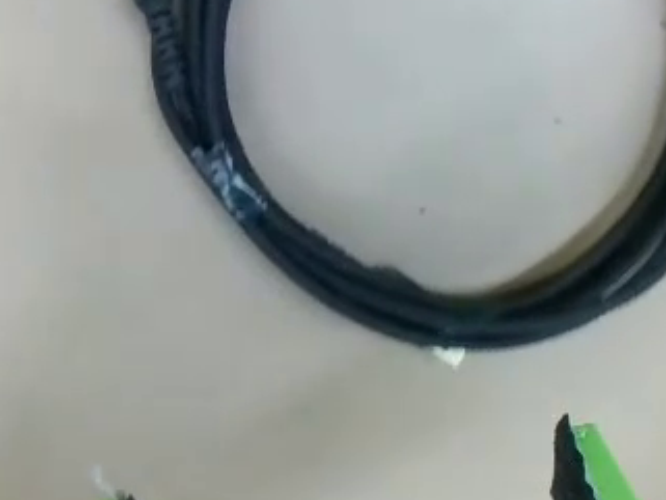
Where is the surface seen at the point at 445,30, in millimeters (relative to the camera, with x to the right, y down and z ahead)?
(30, -59, 194)

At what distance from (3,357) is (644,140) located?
20.1 cm

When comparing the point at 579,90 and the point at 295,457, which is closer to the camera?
the point at 579,90

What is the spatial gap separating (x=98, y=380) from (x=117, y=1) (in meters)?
0.109

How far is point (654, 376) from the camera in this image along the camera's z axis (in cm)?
22.9

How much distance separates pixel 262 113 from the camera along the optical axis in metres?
0.197

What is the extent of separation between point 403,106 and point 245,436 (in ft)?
0.355

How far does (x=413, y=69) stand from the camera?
197 mm

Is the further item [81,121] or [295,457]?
[295,457]

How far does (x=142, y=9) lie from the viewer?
177mm

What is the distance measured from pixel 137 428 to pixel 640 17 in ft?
0.629

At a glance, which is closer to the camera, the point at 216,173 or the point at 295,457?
the point at 216,173

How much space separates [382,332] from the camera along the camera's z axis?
0.205 meters

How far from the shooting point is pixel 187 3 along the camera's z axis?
17.7cm

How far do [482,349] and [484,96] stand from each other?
70mm

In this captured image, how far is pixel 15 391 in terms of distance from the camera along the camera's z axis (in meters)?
0.214

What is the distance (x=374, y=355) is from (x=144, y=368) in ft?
0.222

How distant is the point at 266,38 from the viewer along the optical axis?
19.2 cm

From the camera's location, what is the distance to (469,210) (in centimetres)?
20.9

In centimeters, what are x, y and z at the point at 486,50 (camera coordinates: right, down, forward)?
(4.1, -5.4, 19.6)

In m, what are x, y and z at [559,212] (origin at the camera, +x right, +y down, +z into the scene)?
(0.065, -0.011, 0.211)
